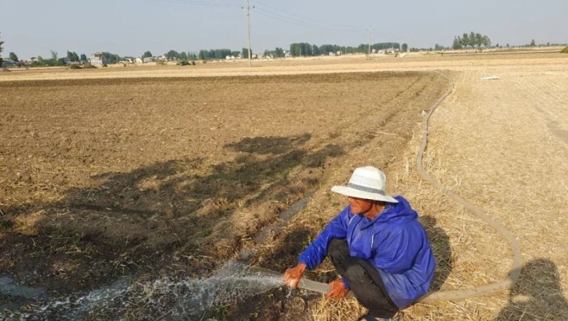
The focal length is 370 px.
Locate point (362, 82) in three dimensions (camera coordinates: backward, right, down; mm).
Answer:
(-22891, 4915, -4875)

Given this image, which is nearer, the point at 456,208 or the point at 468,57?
the point at 456,208

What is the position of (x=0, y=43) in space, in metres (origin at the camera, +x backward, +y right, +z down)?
(-4.12, -3.19, -1.32)

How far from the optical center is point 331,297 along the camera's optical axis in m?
2.96

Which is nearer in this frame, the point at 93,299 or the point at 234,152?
the point at 93,299

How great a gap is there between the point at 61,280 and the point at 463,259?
4.13 m

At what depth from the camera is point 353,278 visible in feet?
8.84

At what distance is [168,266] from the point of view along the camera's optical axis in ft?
13.1

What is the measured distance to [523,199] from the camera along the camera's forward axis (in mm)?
5012

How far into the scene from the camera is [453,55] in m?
70.6

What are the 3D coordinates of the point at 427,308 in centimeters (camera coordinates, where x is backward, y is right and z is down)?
(-311, 122, 125)

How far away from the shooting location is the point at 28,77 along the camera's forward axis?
131 feet

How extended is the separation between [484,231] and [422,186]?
4.42 feet

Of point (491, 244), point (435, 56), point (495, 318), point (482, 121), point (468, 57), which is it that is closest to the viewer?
point (495, 318)

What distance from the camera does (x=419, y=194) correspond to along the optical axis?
5.19m

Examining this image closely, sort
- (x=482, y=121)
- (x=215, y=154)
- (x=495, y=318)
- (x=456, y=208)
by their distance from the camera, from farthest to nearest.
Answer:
(x=482, y=121), (x=215, y=154), (x=456, y=208), (x=495, y=318)

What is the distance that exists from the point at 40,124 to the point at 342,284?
12.1m

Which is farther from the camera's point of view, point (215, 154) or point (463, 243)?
point (215, 154)

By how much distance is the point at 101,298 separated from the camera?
3520mm

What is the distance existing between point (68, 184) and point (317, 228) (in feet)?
14.1

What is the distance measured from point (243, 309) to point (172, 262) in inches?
44.4

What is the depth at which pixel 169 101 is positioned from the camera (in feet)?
54.6

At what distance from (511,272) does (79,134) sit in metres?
10.2
